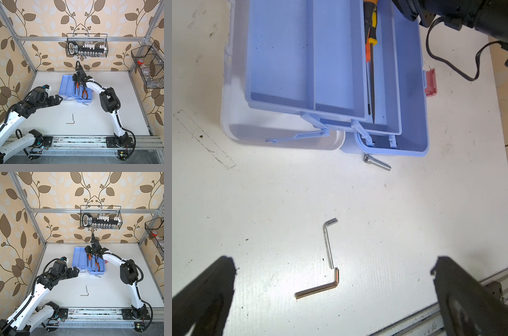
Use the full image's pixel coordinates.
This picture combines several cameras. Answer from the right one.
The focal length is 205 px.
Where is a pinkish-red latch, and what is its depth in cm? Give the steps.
Position in the image: (430, 82)
Edges: (431, 68), (431, 96)
Size in the image = 96 - 68 = 28 px
Physical size: about 5.1 cm
Depth = focal length * physical size / size in the image = 205 * 5.1 / 28 = 37.3 cm
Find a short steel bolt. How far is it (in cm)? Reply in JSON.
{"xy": [377, 163], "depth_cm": 38.3}
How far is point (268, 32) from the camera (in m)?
0.20
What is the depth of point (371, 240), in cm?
35.8
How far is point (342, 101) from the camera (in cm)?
23.1
